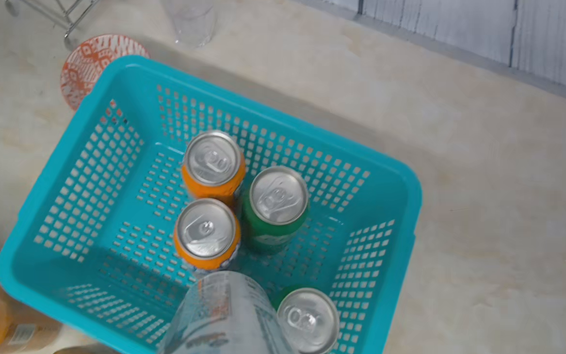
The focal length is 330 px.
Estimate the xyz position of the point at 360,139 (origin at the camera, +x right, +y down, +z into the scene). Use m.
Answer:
(0.099, -0.042, 0.473)

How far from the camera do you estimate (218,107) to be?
1.181ft

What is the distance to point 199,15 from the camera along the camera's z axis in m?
0.45

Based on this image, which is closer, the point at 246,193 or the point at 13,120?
the point at 246,193

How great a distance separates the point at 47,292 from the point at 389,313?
1.019 feet

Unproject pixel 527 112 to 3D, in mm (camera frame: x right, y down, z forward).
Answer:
(326, -75, 524)

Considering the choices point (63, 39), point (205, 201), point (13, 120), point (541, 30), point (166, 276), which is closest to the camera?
point (205, 201)

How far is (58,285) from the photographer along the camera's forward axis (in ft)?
0.92

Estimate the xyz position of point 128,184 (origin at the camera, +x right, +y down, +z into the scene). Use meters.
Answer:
(-0.197, 0.008, 0.392)

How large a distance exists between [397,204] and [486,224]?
0.589 feet

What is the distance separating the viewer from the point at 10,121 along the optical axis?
41.2 cm

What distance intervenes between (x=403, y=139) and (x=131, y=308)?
0.40 metres

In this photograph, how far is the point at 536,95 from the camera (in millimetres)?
536

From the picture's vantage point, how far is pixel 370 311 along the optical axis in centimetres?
29.7

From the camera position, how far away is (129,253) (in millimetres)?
368

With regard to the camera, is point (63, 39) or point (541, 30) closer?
point (63, 39)

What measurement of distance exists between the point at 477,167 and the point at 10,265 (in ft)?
1.81

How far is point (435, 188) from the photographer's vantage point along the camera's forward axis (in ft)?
1.52

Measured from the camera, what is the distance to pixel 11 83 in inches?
17.00

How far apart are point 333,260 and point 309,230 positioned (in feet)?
0.15

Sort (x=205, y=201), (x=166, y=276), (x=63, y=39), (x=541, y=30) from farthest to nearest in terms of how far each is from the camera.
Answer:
1. (x=541, y=30)
2. (x=63, y=39)
3. (x=166, y=276)
4. (x=205, y=201)

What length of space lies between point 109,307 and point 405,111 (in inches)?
17.43

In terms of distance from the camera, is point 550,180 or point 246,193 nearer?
point 246,193
